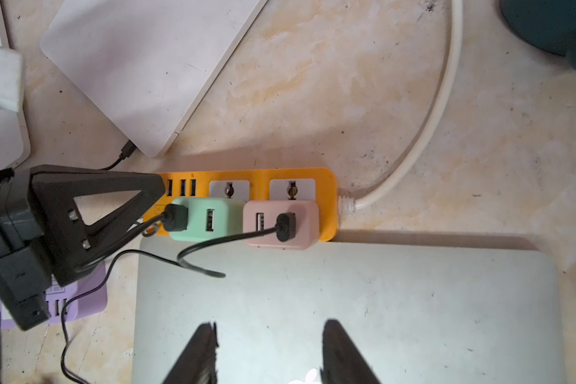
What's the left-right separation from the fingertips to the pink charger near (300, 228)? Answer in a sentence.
It's 0.7 inches right.
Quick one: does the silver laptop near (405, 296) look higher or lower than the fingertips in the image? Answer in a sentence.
The silver laptop near (405, 296) is higher in the image.
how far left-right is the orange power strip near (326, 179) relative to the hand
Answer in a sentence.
I'd say 1.6 inches right.
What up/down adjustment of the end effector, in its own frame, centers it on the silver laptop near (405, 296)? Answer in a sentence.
It's 2.4 inches down.
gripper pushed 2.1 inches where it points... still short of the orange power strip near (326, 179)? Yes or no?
Yes.
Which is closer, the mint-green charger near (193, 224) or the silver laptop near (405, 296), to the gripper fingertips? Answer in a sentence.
Go with the mint-green charger.
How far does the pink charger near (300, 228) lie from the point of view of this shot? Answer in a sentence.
That's 6.2 inches.
